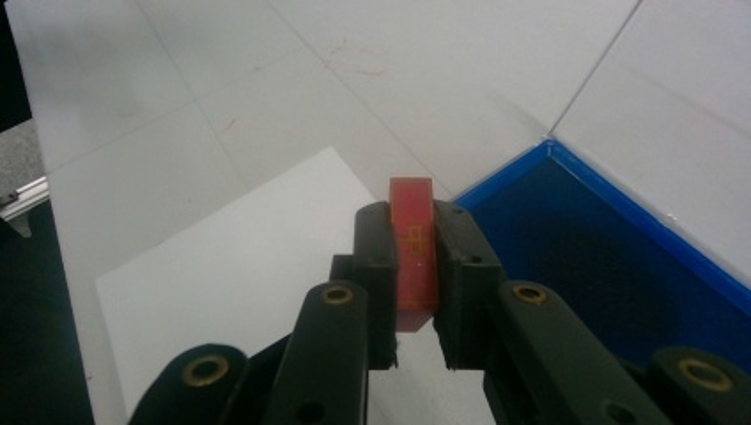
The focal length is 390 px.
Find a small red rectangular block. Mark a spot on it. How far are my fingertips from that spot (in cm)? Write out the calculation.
Where the fingertips would meet: pixel (404, 241), depth: about 11.2 cm
Small red rectangular block: pixel (413, 218), depth: about 9.8 cm
Forward = object depth - fingertip depth = 9.8 - 11.2 = -1.4 cm
Right of the fingertips: about 0.1 cm
Down from the fingertips: about -0.7 cm
Distance = sqrt(forward^2 + right^2 + down^2) = sqrt((-1.4)^2 + 0.1^2 + (-0.7)^2) = 1.6 cm
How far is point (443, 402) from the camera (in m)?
0.16
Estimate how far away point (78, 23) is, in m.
0.33
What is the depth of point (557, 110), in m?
0.23
